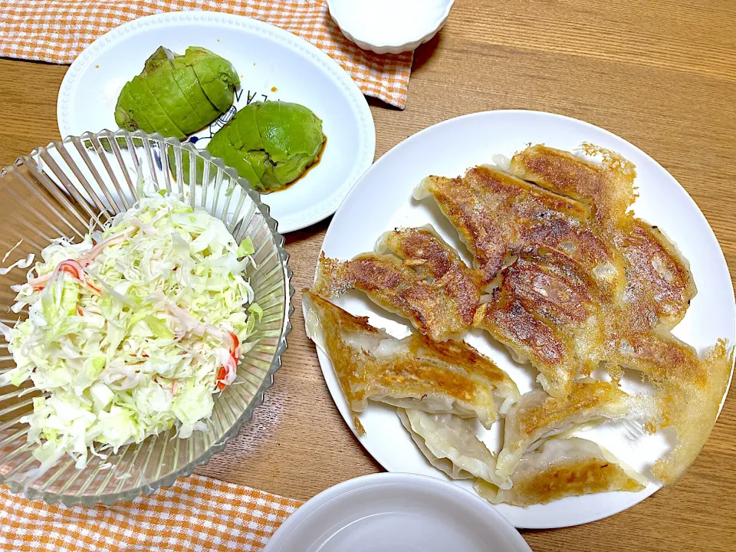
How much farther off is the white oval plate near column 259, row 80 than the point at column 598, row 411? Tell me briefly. The gap is 7.2 cm.
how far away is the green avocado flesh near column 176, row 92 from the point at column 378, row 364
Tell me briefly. Around 22.6 cm, point to point.
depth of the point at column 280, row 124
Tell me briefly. Estimated at 49.3 cm.
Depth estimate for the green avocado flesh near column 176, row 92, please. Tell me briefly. 49.9 cm from the camera.
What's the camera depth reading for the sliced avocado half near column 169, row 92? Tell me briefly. The camera is 49.9 cm from the sliced avocado half near column 169, row 92.
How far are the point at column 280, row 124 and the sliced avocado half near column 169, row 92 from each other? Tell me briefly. About 7.8 cm.
